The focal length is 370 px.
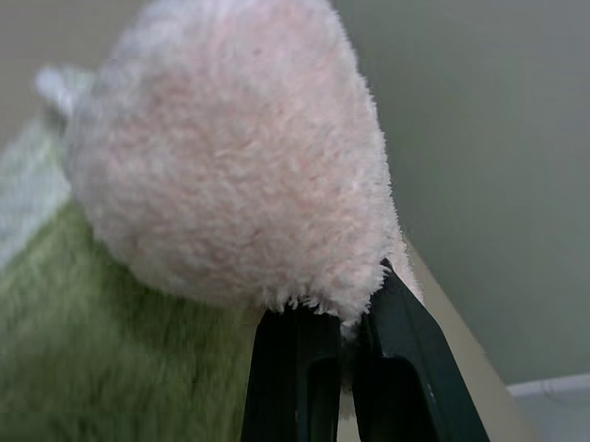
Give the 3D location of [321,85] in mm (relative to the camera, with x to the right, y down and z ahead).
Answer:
(5, -24, 62)

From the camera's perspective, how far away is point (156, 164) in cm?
5.8

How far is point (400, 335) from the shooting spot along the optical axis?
0.206ft

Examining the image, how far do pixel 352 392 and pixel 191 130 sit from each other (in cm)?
5.8

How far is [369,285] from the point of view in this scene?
6.5 cm

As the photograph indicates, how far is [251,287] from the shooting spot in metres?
0.061

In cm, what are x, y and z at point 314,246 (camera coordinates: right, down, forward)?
(0.3, 0.4, 6.1)

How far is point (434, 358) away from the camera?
0.062 metres

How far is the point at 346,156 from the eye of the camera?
64 millimetres

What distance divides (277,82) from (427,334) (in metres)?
0.050

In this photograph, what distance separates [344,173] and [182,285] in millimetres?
34

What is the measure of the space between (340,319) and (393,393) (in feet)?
0.051

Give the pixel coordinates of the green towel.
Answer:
[102,368]

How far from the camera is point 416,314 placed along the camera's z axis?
0.067 meters

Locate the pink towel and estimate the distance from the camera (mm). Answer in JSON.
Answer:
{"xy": [230, 157], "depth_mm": 56}

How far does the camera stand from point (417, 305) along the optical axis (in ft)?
0.225
